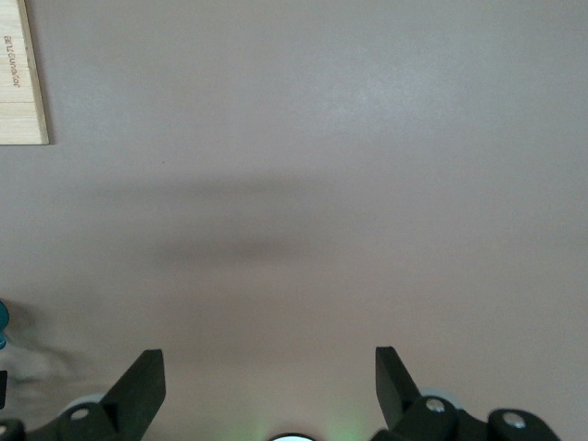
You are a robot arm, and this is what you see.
Question: The spot at <441, 391> — depth? (Unit: centimetres)
Answer: approx. 63.4 centimeters

Question: Distance of the spot at <181, 136> from the lens? (Unit: centimetres)
Answer: approx. 55.8 centimeters

Question: Report the depth value at the spot at <68, 74>. (Unit: centimetres)
Answer: approx. 54.6 centimeters

